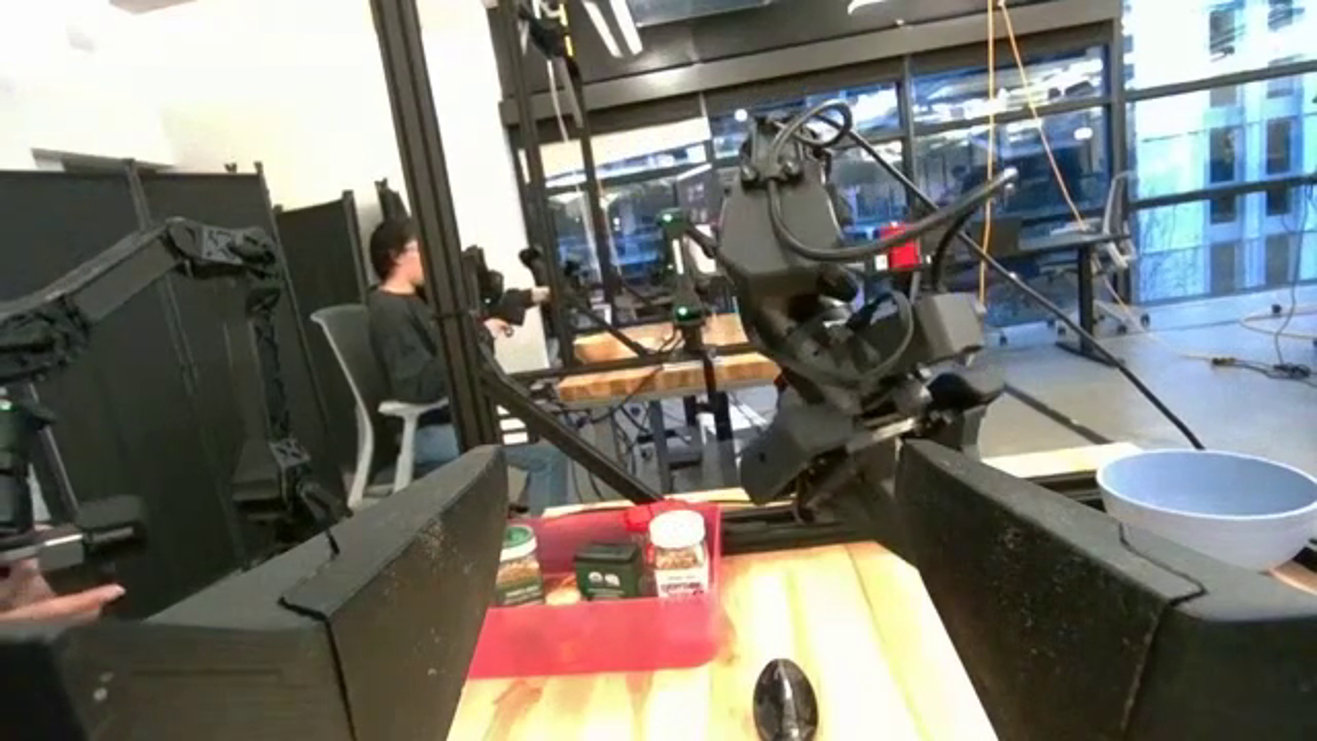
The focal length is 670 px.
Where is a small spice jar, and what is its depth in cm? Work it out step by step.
Location: (680, 525)
Edges: (675, 511), (683, 595)
Span in the image = sqrt((683 - 675)**2 + (595 - 511)**2) = 84 px
Physical span ~ 6.8 cm
Distance from the camera = focal length * physical span / span in the image = 670 * 6.8 / 84 = 54.2 cm
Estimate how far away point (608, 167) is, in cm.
429.7
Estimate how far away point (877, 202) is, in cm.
419.4
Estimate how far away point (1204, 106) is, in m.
4.235
